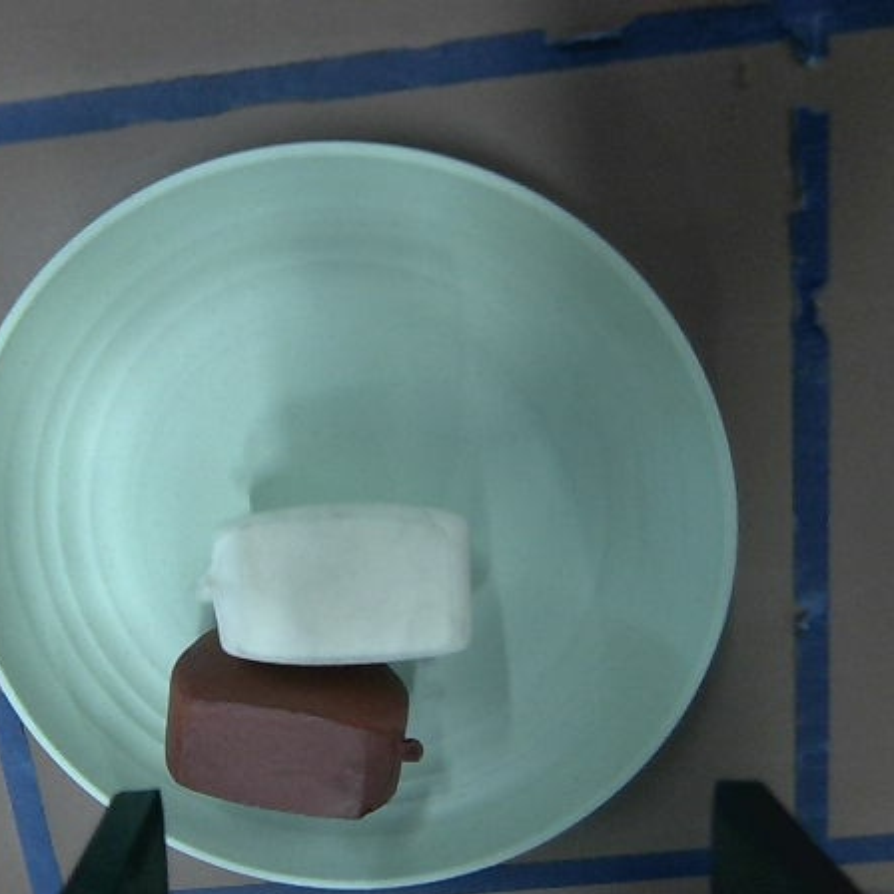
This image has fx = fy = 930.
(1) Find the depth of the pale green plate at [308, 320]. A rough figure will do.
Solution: Roughly 24 cm from the viewpoint.
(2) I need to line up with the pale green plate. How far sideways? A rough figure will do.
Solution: My estimate is 3 cm to the left.
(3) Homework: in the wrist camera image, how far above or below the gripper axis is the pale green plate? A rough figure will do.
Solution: Nudge it 9 cm up.
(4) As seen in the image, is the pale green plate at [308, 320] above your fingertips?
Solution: Yes.
